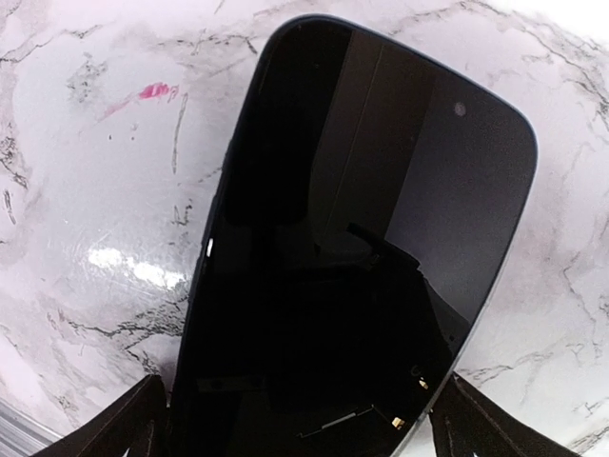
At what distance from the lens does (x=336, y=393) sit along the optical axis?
89 millimetres

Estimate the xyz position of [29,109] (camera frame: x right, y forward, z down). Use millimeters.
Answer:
(-92, 82, -40)

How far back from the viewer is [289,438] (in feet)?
0.29

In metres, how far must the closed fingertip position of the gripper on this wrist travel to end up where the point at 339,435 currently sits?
0.02

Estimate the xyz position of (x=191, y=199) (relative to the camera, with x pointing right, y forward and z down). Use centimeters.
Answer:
(-2.9, 8.7, -0.7)

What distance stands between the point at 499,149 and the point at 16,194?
0.16 m

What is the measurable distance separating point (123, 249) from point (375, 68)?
0.09 meters

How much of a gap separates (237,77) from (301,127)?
0.02m

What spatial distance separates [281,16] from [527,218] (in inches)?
3.83

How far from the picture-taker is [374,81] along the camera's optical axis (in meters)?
0.08

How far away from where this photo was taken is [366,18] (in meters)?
0.08

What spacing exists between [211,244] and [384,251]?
47mm

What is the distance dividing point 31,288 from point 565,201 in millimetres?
191

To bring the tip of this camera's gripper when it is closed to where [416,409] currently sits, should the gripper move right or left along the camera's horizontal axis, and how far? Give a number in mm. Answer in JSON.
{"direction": "right", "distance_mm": 38}

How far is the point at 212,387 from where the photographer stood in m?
0.09

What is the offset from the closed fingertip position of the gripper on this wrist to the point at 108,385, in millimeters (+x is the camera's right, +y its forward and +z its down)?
(-68, 1, 5)

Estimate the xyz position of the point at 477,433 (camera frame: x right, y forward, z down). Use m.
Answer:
(0.045, 0.063, 0.052)

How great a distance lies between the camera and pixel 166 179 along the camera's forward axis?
0.282 feet

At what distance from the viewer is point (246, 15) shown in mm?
80

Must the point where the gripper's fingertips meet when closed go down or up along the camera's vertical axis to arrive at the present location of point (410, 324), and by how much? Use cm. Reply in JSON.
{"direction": "up", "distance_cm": 2.4}

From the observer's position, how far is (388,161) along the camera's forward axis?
0.08m

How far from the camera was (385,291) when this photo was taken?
0.285 ft
